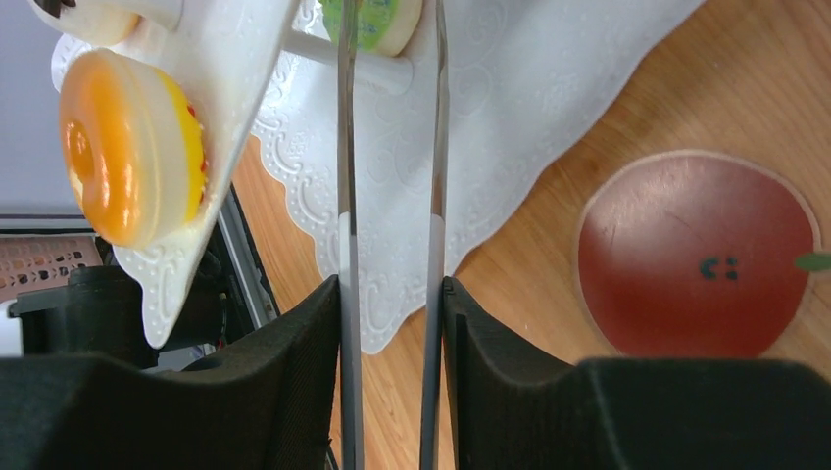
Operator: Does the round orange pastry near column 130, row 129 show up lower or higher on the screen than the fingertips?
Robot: higher
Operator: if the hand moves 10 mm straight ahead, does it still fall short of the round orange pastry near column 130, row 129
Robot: yep
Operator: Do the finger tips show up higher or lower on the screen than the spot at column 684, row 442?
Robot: higher
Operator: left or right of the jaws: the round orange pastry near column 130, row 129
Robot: left
